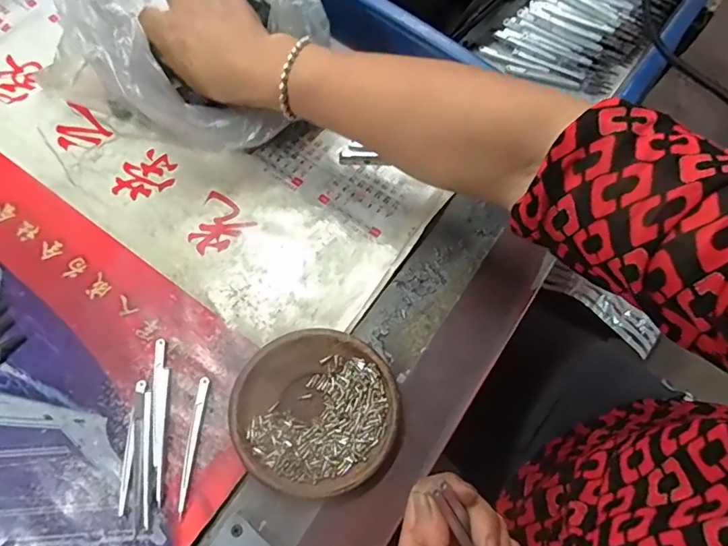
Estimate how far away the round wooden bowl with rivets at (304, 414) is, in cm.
35.8
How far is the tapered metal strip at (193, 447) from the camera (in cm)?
35.6
